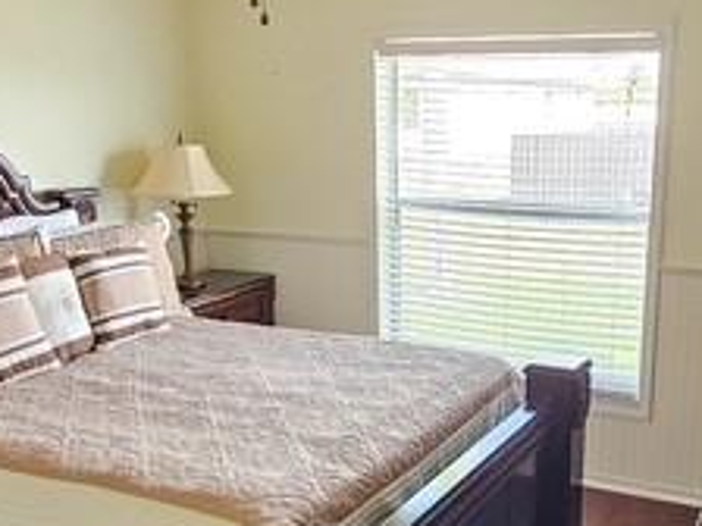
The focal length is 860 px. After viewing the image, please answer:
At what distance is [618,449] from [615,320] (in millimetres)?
571

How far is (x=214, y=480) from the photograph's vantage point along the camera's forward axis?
1.92 meters

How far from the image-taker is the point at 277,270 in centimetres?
445

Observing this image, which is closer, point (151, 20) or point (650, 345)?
point (650, 345)

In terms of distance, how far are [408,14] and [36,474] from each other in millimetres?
2648

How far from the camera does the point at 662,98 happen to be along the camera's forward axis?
344 cm

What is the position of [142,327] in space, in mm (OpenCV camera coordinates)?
(-773, 251, 3268)

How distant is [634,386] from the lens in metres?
3.69

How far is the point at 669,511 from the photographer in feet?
11.5

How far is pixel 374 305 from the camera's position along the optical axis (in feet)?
13.9

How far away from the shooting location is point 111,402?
2493 millimetres

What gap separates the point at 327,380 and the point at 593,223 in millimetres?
1620

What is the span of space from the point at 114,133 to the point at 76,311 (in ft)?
4.46

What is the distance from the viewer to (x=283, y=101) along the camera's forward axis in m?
4.27

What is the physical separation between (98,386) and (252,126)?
2.05 meters

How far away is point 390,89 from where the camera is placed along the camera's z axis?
4059 mm

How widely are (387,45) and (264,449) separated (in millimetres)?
2355

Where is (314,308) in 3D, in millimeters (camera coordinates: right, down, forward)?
(-172, 244, 4400)

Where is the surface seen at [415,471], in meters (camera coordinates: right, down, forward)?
(0.17, 0.54, 2.17)
